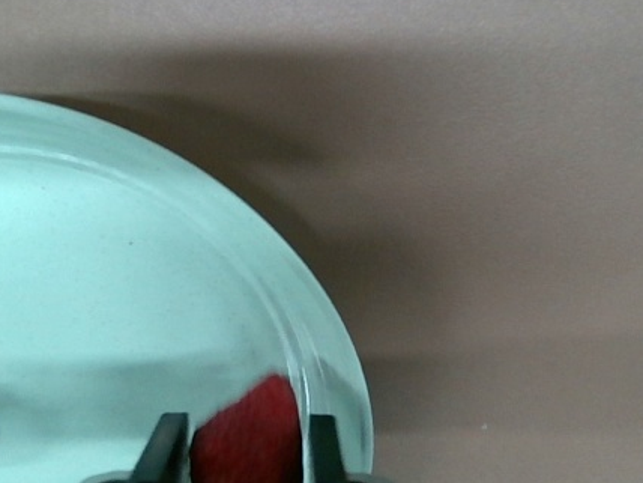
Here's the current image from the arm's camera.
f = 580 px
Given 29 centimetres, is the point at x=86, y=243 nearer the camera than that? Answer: Yes
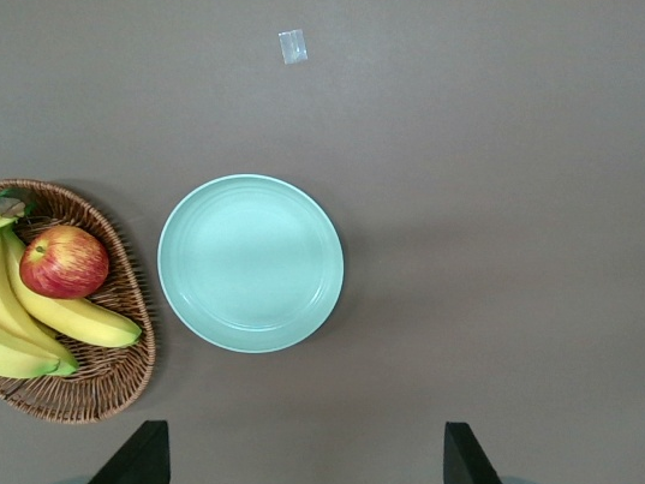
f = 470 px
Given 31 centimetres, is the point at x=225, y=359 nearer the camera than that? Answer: No
